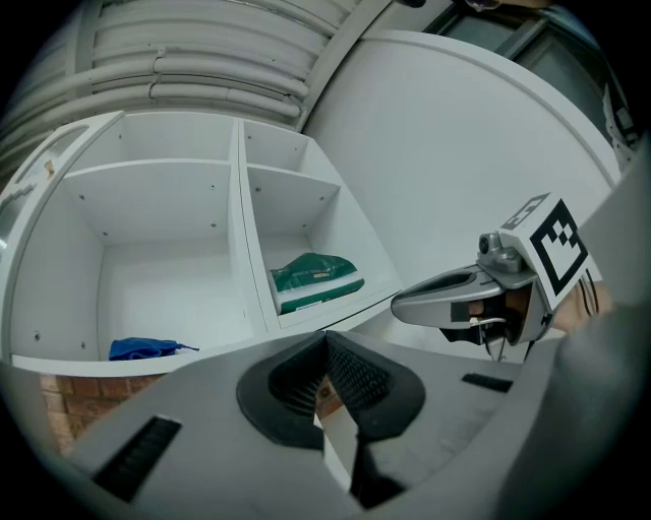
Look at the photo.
Q1. If you measured from the camera, how much farther would the surface at (414, 271) be than the surface at (223, 209)?
A: 13.8 centimeters
B: 26.4 centimeters
C: 7.2 centimeters
D: 50.7 centimeters
A1. B: 26.4 centimeters

Q2. distance camera the surface at (449, 248)
A: 102.7 centimeters
B: 69.6 centimeters
C: 47.2 centimeters
A2. C: 47.2 centimeters

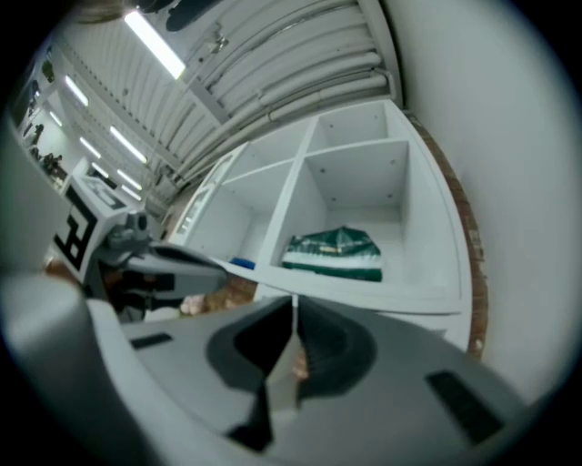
Q3. If you measured from the camera, how much farther would the surface at (216, 153) be than the surface at (340, 198)?
A: 105.6 centimeters
B: 172.4 centimeters
C: 281.4 centimeters
D: 459.5 centimeters
A3. A: 105.6 centimeters

Q4. distance camera the surface at (388, 220)
A: 11.5 centimeters
B: 21.3 centimeters
C: 39.4 centimeters
A4. C: 39.4 centimeters

